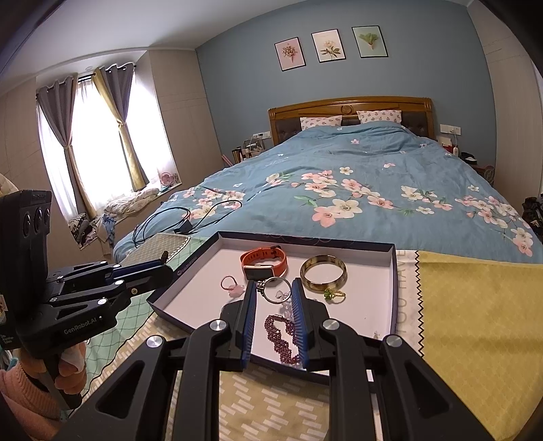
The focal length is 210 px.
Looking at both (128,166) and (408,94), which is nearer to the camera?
(408,94)

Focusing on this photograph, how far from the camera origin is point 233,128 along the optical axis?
2654mm

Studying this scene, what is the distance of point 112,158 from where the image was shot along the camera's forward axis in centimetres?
189.2

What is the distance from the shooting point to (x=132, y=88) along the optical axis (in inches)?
72.76

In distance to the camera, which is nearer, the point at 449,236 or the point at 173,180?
the point at 449,236

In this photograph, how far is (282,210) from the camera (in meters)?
0.582

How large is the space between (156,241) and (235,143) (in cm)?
256.4

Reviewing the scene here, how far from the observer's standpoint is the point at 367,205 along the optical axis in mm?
555

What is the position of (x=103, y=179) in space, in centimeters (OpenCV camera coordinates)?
(-195.6, -52.7, 182.1)

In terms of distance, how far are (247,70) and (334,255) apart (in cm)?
270.1

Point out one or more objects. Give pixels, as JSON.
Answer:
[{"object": "ring", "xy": [273, 289]}]

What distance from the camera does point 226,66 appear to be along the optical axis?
219.7 centimetres

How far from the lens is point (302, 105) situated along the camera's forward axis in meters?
2.030

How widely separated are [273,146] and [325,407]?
2.615m

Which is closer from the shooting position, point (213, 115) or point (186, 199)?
point (186, 199)

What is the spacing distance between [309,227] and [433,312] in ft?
1.191

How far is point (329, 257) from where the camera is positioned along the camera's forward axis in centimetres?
28.4

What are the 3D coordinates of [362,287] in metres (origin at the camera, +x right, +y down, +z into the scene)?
(0.113, 0.081, 0.233)
